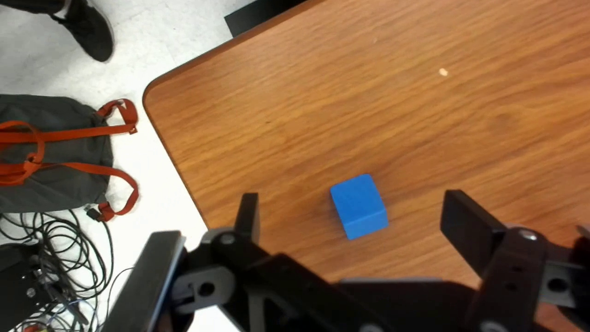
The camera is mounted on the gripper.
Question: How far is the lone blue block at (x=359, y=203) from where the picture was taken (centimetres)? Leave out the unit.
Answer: 22

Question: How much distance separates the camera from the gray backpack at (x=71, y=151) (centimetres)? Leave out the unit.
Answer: 90

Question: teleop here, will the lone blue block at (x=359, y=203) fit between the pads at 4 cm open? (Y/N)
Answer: Y

